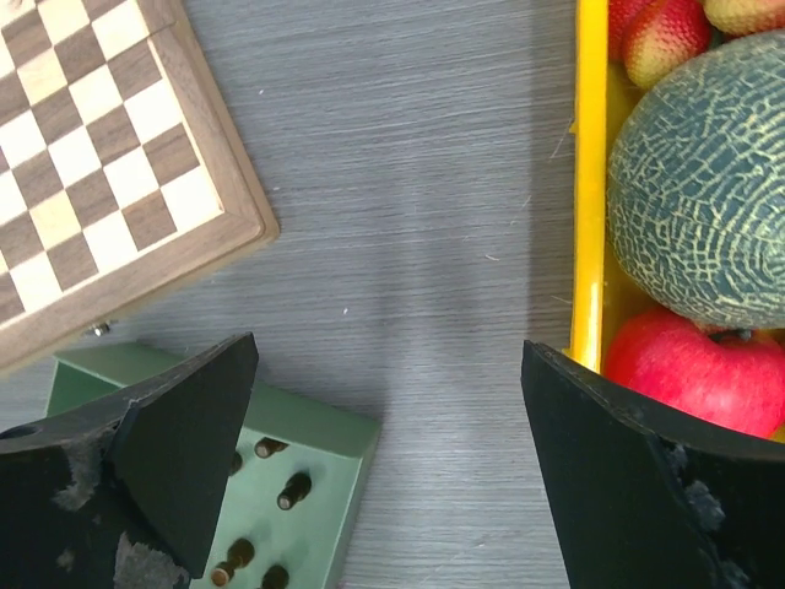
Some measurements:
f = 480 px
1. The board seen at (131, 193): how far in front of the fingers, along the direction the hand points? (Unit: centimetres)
15.7 cm.
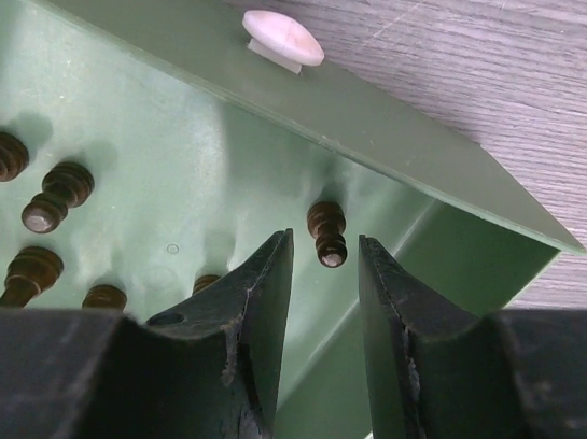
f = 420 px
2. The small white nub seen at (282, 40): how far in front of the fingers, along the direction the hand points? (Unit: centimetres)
0.9 cm.
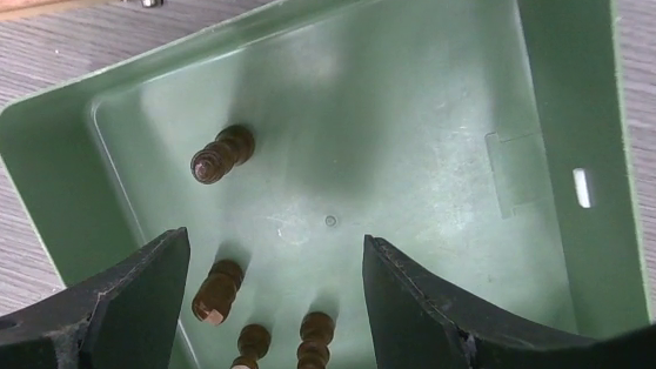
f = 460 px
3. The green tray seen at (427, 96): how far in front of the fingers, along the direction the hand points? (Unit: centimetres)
7.1 cm.
